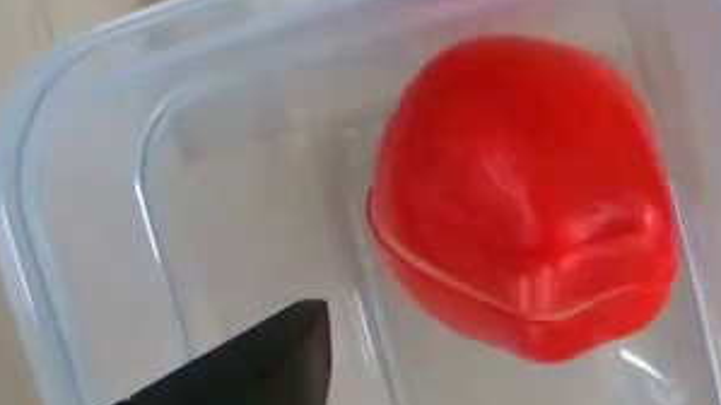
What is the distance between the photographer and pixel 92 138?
21.1 cm

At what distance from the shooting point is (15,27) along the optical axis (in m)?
0.214

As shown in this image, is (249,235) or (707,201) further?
(249,235)

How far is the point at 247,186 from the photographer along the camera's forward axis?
200 mm

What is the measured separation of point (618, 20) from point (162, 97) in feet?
0.367

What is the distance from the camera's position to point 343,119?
19.0 cm

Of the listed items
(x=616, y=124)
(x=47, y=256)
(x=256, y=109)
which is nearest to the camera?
(x=616, y=124)

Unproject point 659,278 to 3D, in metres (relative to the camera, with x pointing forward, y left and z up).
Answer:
(0.127, -0.051, -0.013)

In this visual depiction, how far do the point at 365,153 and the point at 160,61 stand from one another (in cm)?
5.6

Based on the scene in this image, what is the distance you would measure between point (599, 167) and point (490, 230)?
0.021 meters

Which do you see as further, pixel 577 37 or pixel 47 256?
pixel 47 256

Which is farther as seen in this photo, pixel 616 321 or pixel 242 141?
pixel 242 141

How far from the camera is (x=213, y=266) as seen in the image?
0.207 meters

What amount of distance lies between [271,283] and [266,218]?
0.017 metres

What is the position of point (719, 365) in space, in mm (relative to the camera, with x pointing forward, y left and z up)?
(175, -85, -39)

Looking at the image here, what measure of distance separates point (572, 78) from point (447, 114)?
23mm

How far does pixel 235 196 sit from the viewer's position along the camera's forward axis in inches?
7.94

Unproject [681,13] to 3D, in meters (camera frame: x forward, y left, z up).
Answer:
(0.165, -0.071, 0.042)

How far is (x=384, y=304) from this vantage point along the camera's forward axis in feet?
0.639

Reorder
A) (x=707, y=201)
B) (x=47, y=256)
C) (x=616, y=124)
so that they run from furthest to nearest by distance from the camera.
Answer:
(x=47, y=256)
(x=707, y=201)
(x=616, y=124)

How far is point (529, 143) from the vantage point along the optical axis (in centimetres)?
12.6

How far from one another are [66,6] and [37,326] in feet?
0.278

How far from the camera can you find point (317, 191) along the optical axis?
0.639ft
